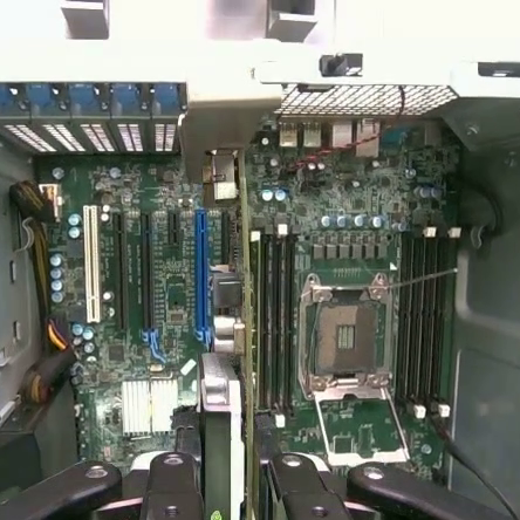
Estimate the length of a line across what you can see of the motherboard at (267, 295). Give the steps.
Actual span ~ 31.7 cm
Endpoints: (50, 290), (451, 301)
Span in the image = sqrt((451 - 50)**2 + (301 - 290)**2) = 401 px
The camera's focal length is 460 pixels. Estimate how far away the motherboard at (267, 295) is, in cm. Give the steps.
Depth = focal length * actual span / span in the image = 460 * 31.7 / 401 = 36.4 cm
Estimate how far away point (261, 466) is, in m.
0.113
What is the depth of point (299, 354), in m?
0.368
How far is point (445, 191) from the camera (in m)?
0.364
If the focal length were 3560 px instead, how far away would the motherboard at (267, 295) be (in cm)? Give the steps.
Depth = focal length * actual span / span in the image = 3560 * 31.7 / 401 = 281.4 cm
